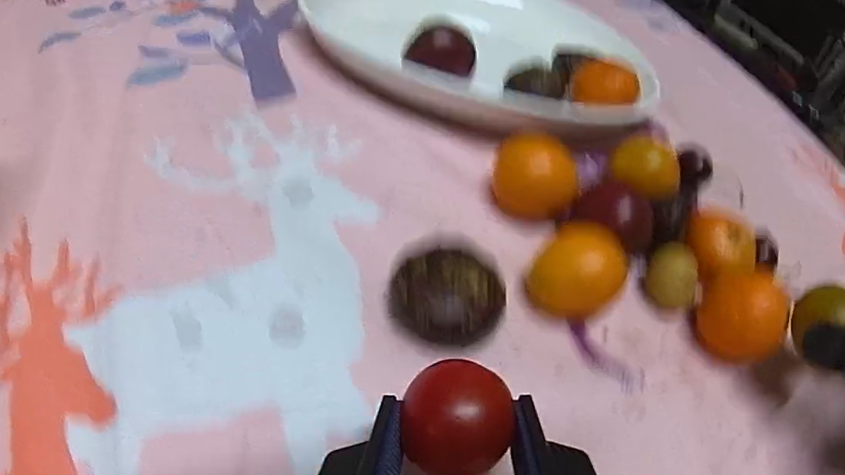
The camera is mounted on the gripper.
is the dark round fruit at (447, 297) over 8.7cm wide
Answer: Nope
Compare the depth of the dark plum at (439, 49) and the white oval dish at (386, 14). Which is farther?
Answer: The white oval dish
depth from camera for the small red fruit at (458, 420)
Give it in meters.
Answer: Roughly 0.107m
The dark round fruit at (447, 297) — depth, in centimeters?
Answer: Roughly 15.7cm
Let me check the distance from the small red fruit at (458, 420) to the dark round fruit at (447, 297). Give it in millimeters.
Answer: Roughly 57mm
